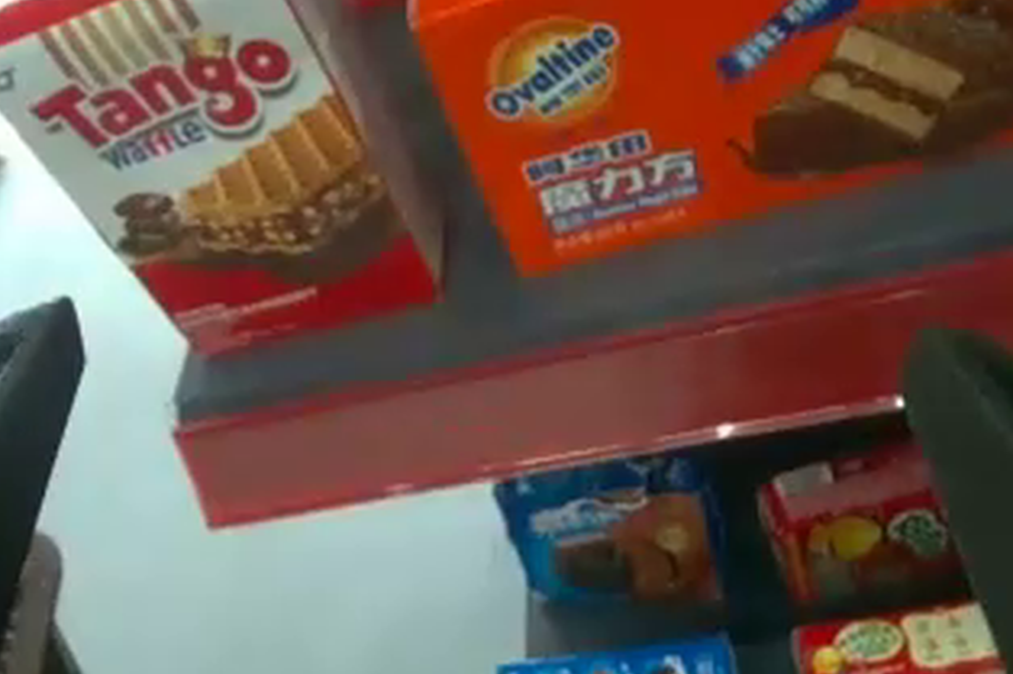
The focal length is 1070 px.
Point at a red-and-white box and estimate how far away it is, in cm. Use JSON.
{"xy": [172, 69], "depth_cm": 30.0}
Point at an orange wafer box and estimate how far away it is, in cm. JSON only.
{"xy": [753, 33], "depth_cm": 28.3}
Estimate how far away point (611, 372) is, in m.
0.331
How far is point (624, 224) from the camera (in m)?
0.336
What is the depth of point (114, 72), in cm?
30.1
